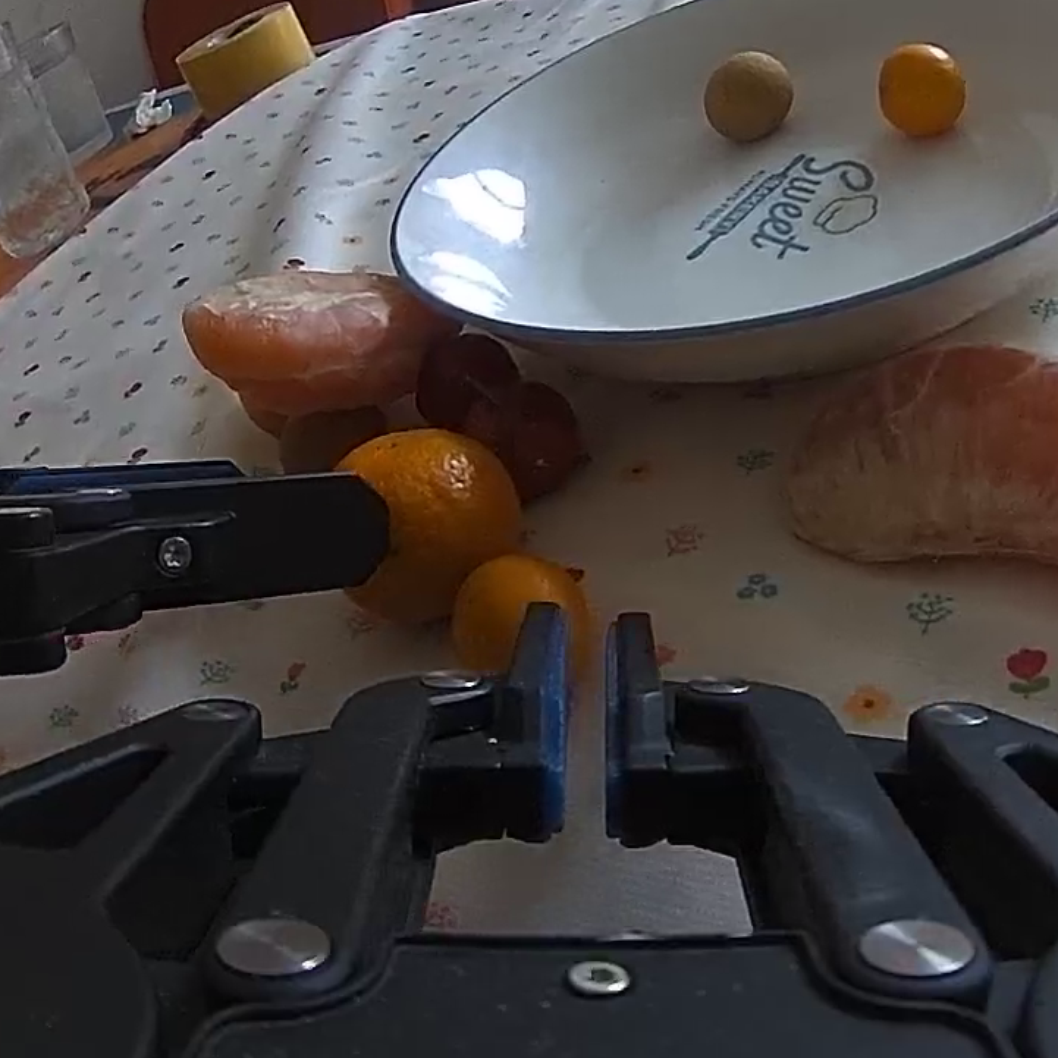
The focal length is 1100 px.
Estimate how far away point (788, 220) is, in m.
0.285
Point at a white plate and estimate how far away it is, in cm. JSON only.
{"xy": [596, 267], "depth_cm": 29.8}
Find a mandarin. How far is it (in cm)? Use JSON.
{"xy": [438, 509], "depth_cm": 19.7}
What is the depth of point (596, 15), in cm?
53.5
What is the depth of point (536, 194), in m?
0.321
